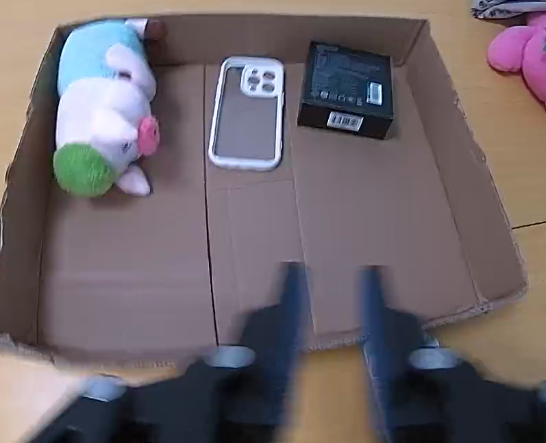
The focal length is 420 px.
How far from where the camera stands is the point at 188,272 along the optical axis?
371 millimetres

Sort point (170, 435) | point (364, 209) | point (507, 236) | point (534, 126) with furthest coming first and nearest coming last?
1. point (534, 126)
2. point (364, 209)
3. point (507, 236)
4. point (170, 435)

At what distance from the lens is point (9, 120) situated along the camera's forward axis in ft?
1.393

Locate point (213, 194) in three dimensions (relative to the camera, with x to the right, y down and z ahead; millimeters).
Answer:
(-58, -26, 406)

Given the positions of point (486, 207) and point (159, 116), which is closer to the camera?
point (486, 207)

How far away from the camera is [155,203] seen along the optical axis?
39.7cm

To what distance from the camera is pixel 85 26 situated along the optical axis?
38.0cm

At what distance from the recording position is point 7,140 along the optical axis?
0.414m

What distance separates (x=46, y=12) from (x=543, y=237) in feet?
2.424

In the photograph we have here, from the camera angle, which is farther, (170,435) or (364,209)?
(364,209)

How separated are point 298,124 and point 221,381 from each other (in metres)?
0.391

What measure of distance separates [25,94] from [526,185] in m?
0.626

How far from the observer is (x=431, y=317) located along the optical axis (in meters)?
0.366

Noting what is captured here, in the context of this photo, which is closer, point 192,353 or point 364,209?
point 192,353

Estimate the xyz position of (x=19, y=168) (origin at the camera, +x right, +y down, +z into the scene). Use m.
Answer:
(-0.221, -0.037, 0.315)

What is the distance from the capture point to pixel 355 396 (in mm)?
336

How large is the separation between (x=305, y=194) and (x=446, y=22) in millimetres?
402

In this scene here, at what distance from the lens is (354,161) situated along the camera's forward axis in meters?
0.434

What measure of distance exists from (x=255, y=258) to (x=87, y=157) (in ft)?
0.566

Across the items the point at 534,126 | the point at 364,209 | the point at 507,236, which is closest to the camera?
the point at 507,236

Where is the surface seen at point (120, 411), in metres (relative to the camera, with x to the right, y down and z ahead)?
(-0.030, 0.037, 0.072)

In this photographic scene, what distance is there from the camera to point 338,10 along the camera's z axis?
1.815 ft

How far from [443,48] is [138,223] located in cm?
47.5
